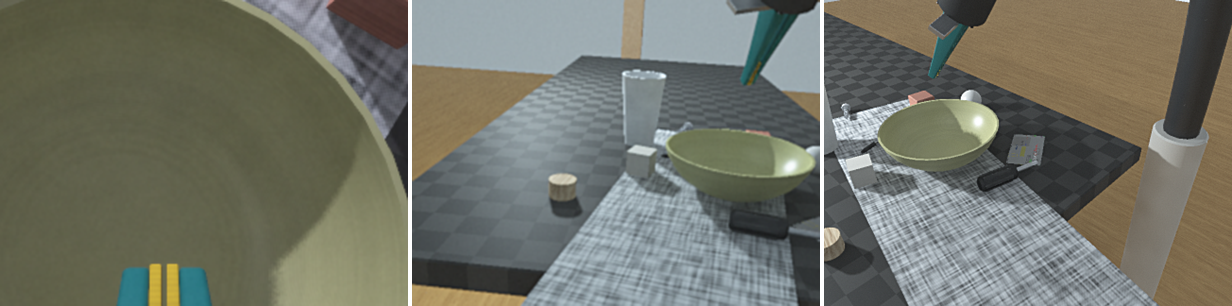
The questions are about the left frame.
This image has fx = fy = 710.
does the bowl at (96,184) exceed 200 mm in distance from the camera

Yes

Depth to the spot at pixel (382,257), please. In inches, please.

9.8 in

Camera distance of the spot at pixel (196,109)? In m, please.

0.272 m

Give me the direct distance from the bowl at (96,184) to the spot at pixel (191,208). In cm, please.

3.7 cm

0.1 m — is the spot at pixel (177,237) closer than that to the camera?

No

